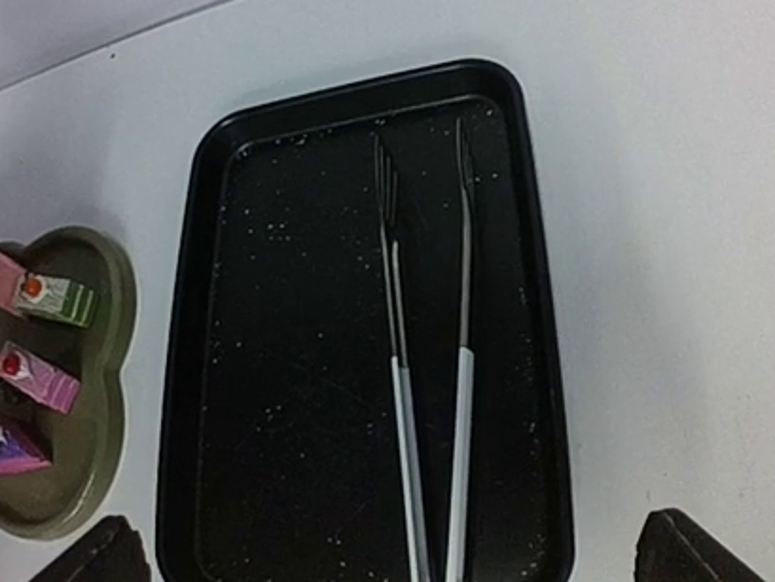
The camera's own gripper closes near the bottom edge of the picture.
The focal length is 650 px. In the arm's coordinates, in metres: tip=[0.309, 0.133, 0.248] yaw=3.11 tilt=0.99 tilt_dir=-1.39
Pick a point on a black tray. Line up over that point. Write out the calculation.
Black tray: at (281, 520)
Going straight down, the gripper lands at: (543, 546)
Offset right in the image: about -0.150 m
Offset up in the image: about 0.019 m
Image right, in the arm's axes = (cos(yaw), sin(yaw)) = (cos(3.11), sin(3.11)) = (-1.000, 0.032)
Image up, in the arm's axes = (-sin(yaw), cos(yaw)) = (-0.032, -1.000)
Move = offset right * image right + offset up * image up = -0.150 * (-1.000, 0.032) + 0.019 * (-0.032, -1.000) = (0.149, -0.024) m
New position = tip + move = (0.309, 0.133) + (0.149, -0.024) = (0.458, 0.109) m
Distance to move = sqrt(0.149^2 + (-0.024)^2) = 0.151 m
Lined up already (within 0.02 m)? 0.151 >= 0.02, so no
